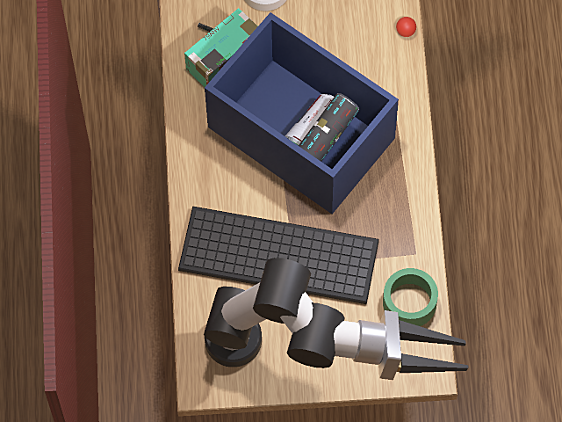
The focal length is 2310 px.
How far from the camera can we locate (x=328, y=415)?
201.29 inches

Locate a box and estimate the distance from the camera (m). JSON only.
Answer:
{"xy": [218, 47], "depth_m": 4.435}

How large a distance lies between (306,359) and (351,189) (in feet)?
1.709

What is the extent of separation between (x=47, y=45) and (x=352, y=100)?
58.5cm

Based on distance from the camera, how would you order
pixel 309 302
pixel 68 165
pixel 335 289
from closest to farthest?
1. pixel 309 302
2. pixel 335 289
3. pixel 68 165

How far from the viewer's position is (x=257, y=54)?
4.402 m

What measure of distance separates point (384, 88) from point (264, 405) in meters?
0.684

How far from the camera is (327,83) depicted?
14.456ft

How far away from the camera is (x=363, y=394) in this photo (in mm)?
4230

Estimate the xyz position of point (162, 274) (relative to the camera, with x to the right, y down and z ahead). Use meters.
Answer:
(-0.268, 0.145, 5.249)

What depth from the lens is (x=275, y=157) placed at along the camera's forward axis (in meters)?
4.334

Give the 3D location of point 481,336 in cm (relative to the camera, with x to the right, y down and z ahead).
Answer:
(45.0, 28.1, 518.4)

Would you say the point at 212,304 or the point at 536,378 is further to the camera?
the point at 536,378

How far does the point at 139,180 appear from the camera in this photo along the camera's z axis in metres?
5.342

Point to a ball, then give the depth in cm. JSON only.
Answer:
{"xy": [406, 26], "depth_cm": 448.7}

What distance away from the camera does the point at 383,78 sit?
448.5 cm

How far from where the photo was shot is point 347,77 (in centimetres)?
432.5

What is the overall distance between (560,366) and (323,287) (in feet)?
3.395

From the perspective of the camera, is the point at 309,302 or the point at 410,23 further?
the point at 410,23
